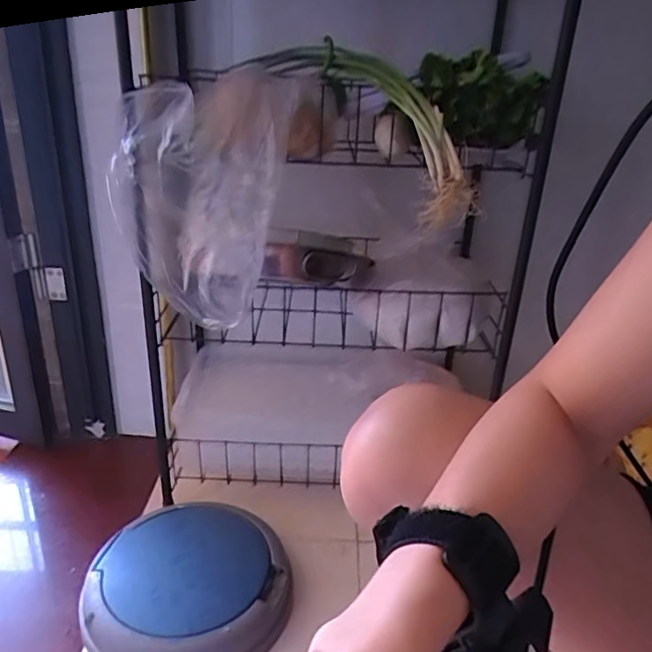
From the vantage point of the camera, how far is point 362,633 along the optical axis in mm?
211

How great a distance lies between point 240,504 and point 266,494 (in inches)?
1.54

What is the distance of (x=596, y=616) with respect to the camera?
1.135 feet

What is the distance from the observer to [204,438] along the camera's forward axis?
0.75 metres

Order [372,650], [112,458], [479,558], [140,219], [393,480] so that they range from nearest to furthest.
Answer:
[372,650]
[479,558]
[393,480]
[140,219]
[112,458]

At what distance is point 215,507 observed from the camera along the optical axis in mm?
739

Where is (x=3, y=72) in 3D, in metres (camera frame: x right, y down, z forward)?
(-0.353, -0.278, 0.617)

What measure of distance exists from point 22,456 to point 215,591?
46.5 centimetres

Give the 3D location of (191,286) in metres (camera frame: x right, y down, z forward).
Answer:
(-0.139, -0.041, 0.582)

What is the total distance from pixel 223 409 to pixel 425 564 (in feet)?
1.99

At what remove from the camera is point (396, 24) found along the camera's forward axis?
0.81 metres

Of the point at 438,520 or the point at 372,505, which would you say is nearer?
the point at 438,520

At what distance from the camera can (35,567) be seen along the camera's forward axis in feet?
2.26

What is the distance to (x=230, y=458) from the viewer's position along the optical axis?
776 mm

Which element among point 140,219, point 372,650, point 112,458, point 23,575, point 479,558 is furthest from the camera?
point 112,458

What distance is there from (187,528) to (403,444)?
44.2 cm

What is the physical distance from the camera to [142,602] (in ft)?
1.95

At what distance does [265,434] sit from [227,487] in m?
0.11

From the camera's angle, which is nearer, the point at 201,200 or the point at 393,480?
the point at 393,480

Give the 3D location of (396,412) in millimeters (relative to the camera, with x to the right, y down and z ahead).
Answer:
(46, 57, 371)

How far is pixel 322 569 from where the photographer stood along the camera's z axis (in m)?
0.73

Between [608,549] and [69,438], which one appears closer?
[608,549]

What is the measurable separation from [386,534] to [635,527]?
0.20 meters
